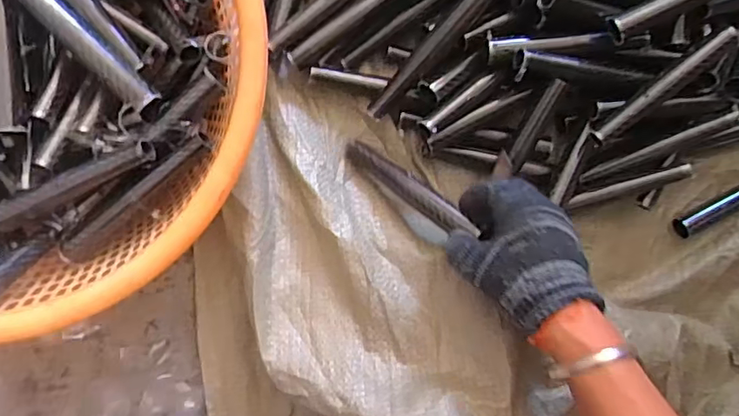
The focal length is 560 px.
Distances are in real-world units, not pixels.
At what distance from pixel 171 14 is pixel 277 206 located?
0.582 feet

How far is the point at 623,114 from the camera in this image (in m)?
0.481

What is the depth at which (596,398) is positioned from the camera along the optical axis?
357mm

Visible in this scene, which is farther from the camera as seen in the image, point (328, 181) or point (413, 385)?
point (328, 181)

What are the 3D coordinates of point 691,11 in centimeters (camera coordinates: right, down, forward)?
(28.2, -17.2, 47.8)

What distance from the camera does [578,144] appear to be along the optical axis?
1.699 ft

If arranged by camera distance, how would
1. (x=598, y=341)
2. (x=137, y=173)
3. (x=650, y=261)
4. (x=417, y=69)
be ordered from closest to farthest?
(x=598, y=341)
(x=137, y=173)
(x=417, y=69)
(x=650, y=261)

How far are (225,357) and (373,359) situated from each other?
0.153 meters

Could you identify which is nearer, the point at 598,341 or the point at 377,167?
the point at 598,341

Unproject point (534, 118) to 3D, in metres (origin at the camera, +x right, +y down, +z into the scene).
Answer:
(0.151, -0.081, 0.506)

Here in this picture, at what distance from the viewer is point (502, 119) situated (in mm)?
519

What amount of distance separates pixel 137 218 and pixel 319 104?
18.6 centimetres

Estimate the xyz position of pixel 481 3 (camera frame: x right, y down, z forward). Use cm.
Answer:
(9.4, -17.2, 46.4)

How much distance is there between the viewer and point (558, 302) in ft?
1.215

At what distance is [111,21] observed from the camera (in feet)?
1.419

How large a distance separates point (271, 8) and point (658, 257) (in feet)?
1.483

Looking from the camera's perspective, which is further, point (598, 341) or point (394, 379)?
point (394, 379)

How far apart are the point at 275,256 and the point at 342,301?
7.1cm

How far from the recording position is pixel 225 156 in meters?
0.410

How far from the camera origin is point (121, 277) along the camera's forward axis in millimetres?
411

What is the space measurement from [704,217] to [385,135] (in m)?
0.333

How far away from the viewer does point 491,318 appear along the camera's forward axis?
45.5 cm

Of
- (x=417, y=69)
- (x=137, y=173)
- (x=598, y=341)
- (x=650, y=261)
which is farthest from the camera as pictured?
(x=650, y=261)
